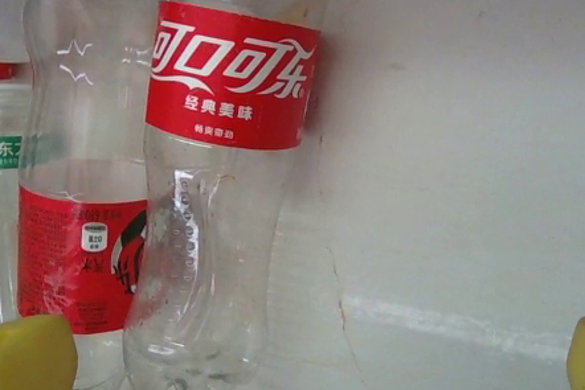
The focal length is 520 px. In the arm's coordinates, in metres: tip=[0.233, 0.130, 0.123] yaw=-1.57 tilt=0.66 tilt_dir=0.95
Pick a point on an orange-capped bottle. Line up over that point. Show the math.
Orange-capped bottle: at (78, 251)
Going straight down, the gripper lands at: (486, 224)
Offset right in the picture ≈ -0.158 m
Offset up in the picture ≈ -0.021 m
Picture right, in the arm's axes = (cos(yaw), sin(yaw)) = (cos(-1.57), sin(-1.57)) = (0.001, -1.000)
Picture up, in the arm's axes = (-sin(yaw), cos(yaw)) = (1.000, 0.001)
Move = offset right × picture right + offset up × picture up = -0.158 × (0.001, -1.000) + (-0.021) × (1.000, 0.001) = (-0.021, 0.158) m
Target = tip + move = (0.233, 0.130) + (-0.021, 0.158) = (0.212, 0.288) m
Length of the move = √((-0.021)² + 0.158²) = 0.159 m
Lined up before moving (within 0.02 m)? 0.159 ≥ 0.02, so no
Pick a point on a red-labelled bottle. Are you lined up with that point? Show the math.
Red-labelled bottle: at (232, 90)
Going straight down, the gripper lands at: (486, 224)
Offset right in the picture ≈ -0.073 m
Offset up in the picture ≈ 0.048 m
Picture right, in the arm's axes = (cos(yaw), sin(yaw)) = (cos(-1.57), sin(-1.57)) = (0.001, -1.000)
Picture up, in the arm's axes = (-sin(yaw), cos(yaw)) = (1.000, 0.001)
Move = offset right × picture right + offset up × picture up = -0.073 × (0.001, -1.000) + 0.048 × (1.000, 0.001) = (0.048, 0.073) m
Target = tip + move = (0.233, 0.130) + (0.048, 0.073) = (0.281, 0.203) m
Length of the move = √(0.048² + 0.073²) = 0.087 m
Lined up (within 0.02 m)? 0.087 ≥ 0.02, so no
